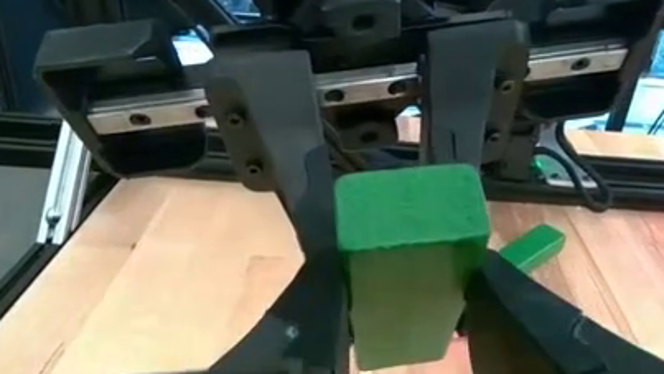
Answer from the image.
Operator: What's the actual width across the green block at 409,211? Answer in metres. Number only.
Robot: 0.023
Operator: What distance is the green block at 409,211 from the camera at? Answer in metres. Number only.
Robot: 0.090
